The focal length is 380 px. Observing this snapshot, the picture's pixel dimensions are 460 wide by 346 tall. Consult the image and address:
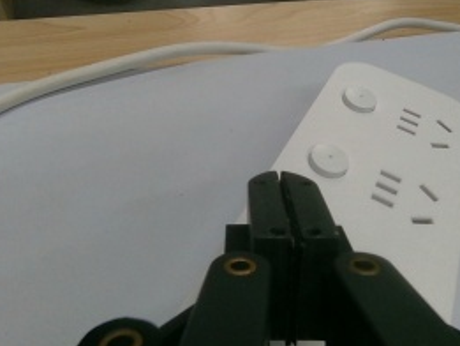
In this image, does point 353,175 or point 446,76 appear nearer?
point 353,175

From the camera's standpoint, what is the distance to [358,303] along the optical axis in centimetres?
6.1

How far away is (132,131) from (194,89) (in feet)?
0.145

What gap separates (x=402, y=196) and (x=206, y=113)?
102mm

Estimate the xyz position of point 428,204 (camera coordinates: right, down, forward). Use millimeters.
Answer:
(69, 11, 130)

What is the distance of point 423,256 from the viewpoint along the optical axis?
0.380ft

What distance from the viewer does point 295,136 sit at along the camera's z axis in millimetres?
145

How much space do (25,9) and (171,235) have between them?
5.156ft

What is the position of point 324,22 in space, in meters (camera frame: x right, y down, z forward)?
(0.078, -0.123, 0.313)

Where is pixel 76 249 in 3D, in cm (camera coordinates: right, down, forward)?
(-5.5, 2.8, 13.8)

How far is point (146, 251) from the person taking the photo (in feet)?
0.461

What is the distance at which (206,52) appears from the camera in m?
0.220

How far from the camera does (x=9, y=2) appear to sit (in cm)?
130.4

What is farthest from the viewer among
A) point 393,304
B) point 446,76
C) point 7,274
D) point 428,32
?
point 428,32

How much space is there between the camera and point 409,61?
0.249 metres

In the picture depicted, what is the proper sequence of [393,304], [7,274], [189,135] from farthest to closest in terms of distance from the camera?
1. [189,135]
2. [7,274]
3. [393,304]

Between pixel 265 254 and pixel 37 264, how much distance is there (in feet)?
0.305

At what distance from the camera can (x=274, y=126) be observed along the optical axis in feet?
0.631

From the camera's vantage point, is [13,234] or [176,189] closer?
[13,234]

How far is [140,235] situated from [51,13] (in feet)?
5.000

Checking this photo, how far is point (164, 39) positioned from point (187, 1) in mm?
1459

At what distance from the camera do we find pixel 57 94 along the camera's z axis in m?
0.189

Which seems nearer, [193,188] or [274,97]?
[193,188]
